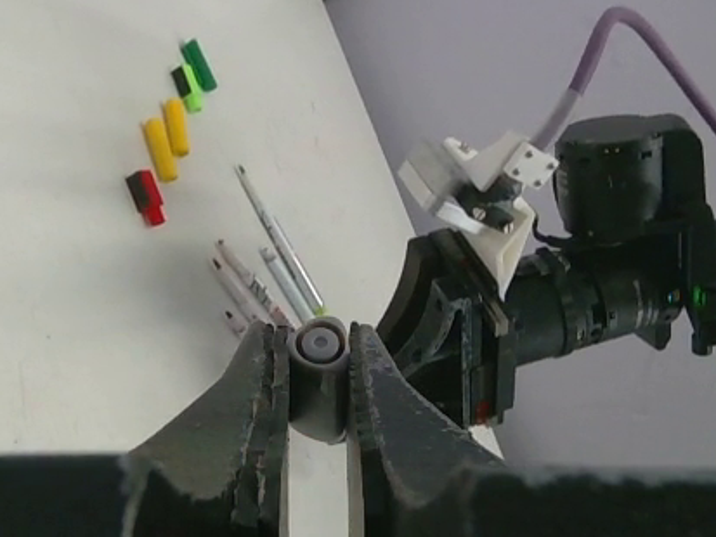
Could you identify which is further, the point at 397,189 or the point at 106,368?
the point at 397,189

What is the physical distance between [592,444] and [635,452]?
0.048m

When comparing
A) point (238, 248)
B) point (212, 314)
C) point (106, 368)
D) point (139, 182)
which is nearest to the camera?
point (106, 368)

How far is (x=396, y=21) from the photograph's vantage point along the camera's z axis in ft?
2.929

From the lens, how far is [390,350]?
0.378m

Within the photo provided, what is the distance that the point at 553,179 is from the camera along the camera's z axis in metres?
0.377

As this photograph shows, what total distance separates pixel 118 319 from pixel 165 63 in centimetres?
22.6

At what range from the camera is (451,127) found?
0.869 metres

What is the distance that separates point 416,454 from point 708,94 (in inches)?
31.58

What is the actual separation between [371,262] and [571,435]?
346 mm

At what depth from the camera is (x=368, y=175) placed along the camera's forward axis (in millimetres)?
782

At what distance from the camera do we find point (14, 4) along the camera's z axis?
0.375 metres

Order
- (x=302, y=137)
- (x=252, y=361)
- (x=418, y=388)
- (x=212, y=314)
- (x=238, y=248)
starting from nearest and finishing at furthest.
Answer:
(x=252, y=361) → (x=418, y=388) → (x=212, y=314) → (x=238, y=248) → (x=302, y=137)

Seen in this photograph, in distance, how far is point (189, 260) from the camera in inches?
16.94

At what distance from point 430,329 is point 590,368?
1.768 ft

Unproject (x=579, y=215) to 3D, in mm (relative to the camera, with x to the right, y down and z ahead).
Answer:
(117, -28, 364)

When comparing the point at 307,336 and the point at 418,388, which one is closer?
the point at 307,336

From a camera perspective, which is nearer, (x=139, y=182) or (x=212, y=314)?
(x=139, y=182)

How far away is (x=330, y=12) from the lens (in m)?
0.926

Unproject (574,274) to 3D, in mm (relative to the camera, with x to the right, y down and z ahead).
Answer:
(115, 3, 368)

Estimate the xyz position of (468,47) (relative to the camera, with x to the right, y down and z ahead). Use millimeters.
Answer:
(139, -278, 857)

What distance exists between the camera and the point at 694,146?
13.66 inches

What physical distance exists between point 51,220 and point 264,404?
0.286m
